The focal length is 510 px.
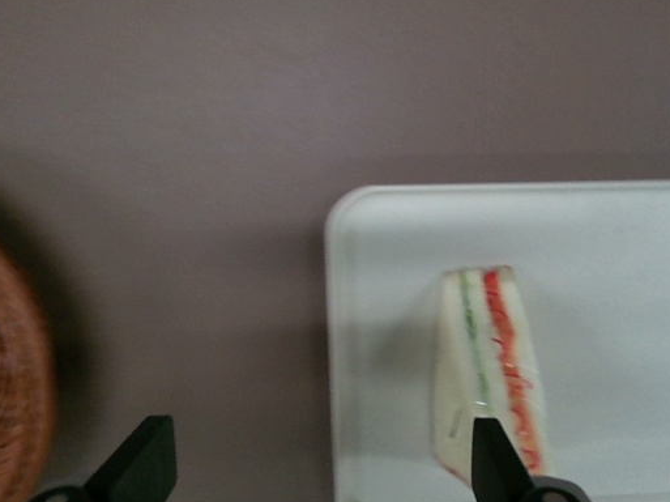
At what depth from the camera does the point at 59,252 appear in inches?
13.89

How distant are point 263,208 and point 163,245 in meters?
0.072

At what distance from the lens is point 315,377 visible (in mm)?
369

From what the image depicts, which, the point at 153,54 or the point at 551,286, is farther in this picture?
the point at 551,286

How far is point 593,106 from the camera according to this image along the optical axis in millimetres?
332

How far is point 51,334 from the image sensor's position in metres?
0.362

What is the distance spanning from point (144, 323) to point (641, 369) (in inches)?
14.38

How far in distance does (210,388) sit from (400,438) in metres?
0.144

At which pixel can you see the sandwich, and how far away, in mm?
(490, 366), 304 mm

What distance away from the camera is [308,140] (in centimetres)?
34.0

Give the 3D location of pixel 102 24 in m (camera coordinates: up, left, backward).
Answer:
(0.143, 0.146, -0.329)

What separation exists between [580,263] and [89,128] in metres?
0.346

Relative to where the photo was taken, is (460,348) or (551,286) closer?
(460,348)

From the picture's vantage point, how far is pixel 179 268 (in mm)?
355

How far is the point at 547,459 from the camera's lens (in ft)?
0.894

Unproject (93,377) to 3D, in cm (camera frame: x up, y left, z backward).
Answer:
(-9.0, 17.1, -36.8)

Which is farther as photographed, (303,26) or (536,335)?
(536,335)

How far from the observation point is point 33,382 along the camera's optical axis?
306mm
